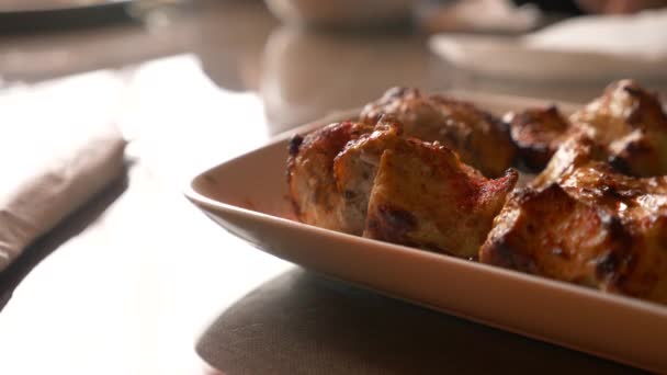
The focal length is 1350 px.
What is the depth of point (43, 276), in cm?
48.4
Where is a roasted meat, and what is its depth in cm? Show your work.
Pixel: (393, 189)
Endpoints: (290, 162), (496, 213)
Size in pixels = √((496 − 290)² + (213 − 162)²) = 212 px
Actual size ≈ 7.0 cm
Distance = focal length × actual size / size in pixels = 1350 × 7.0 / 212 = 44.6 cm
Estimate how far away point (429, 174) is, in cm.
44.0
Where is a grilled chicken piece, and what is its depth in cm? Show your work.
Pixel: (448, 126)
Endpoints: (380, 99), (515, 154)
Size in pixels = √((515 − 380)² + (154 − 99)²) = 146 px
Actual size ≈ 5.7 cm
Distance = focal length × actual size / size in pixels = 1350 × 5.7 / 146 = 52.7 cm
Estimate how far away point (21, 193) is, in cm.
51.8
